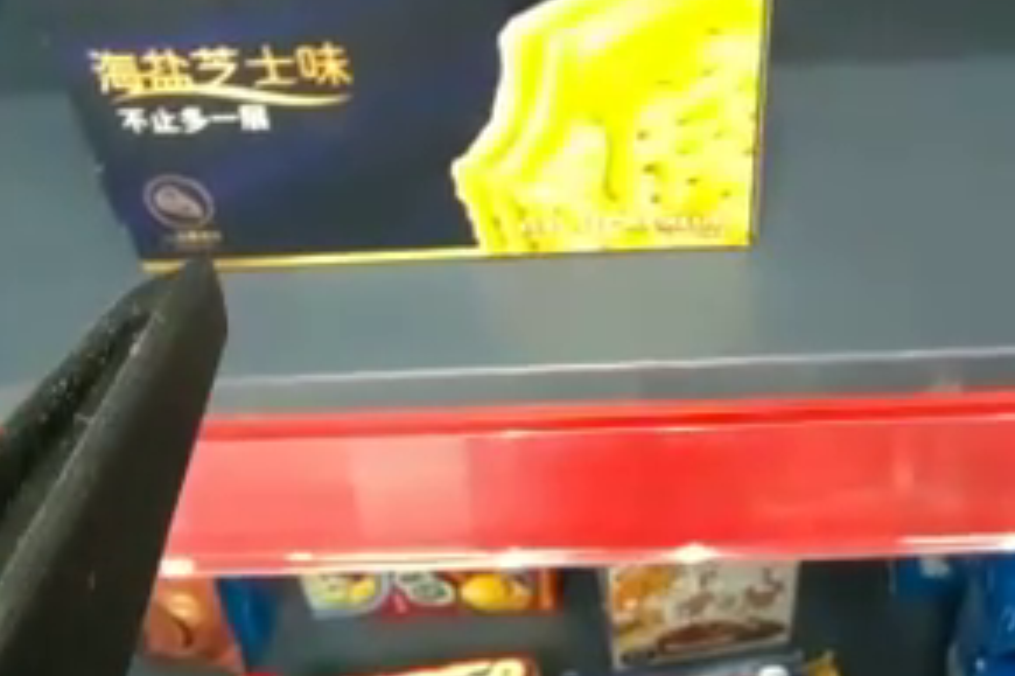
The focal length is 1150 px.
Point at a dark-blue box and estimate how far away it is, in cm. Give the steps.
Location: (404, 5)
Edge pixels: (49, 40), (763, 12)
Size in pixels = √((763 - 49)² + (40 - 12)²) = 715 px
True size ≈ 15.7 cm
Depth = focal length × true size / size in pixels = 1150 × 15.7 / 715 = 25.3 cm
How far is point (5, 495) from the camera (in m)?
0.09
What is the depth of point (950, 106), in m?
0.33
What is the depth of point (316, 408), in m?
0.27
